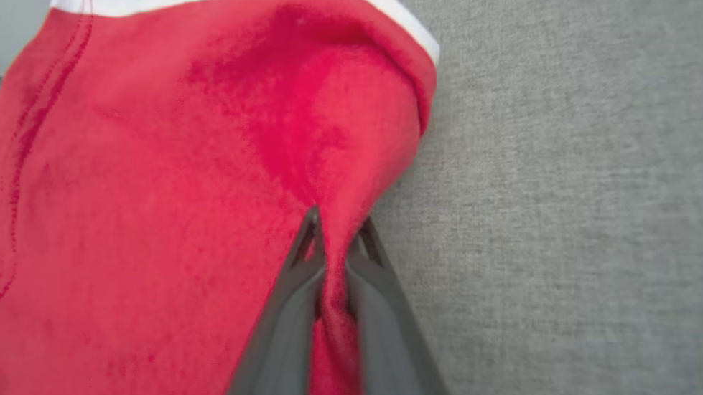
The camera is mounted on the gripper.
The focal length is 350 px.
the surface at (60, 36) further than 7 cm from cam Answer: Yes.
What distance is the folded red garment at (150, 179) from the camera at? Answer: About 13 cm.
farther from camera: the surface at (358, 59) or the surface at (35, 127)? Answer: The surface at (35, 127).
